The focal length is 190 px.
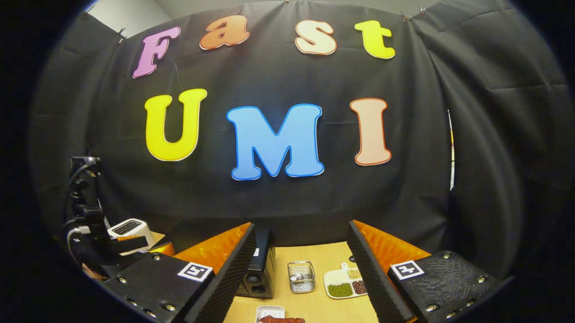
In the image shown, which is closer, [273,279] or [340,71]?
[273,279]

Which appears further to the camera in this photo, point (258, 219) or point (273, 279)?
point (258, 219)

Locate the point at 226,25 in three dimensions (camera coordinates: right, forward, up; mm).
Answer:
(-303, 598, 706)

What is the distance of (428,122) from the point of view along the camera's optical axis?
628mm

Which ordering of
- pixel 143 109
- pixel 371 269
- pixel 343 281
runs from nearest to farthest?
pixel 371 269 → pixel 343 281 → pixel 143 109

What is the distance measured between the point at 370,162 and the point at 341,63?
1.591ft

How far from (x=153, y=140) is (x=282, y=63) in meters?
0.642

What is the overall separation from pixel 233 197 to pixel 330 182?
37.5 centimetres

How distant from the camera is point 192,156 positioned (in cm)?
65.3

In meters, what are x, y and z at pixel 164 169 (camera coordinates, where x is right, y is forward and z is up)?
(-0.512, 0.644, -0.049)

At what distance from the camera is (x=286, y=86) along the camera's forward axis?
646 millimetres

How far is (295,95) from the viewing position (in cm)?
65.1

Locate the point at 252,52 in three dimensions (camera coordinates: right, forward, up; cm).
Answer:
(-15.5, 62.5, 50.1)

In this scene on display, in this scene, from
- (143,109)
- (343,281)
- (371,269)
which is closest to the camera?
(371,269)

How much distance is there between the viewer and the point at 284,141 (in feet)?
2.176

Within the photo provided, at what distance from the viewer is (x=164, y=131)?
626mm

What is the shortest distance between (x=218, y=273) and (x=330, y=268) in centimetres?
61.2

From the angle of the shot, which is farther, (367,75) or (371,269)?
(367,75)

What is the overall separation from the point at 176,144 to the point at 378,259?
75.1 centimetres

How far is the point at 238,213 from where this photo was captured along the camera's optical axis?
2.251 feet

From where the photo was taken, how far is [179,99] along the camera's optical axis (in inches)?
24.33

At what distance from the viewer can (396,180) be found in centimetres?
67.7

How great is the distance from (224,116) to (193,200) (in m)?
0.399
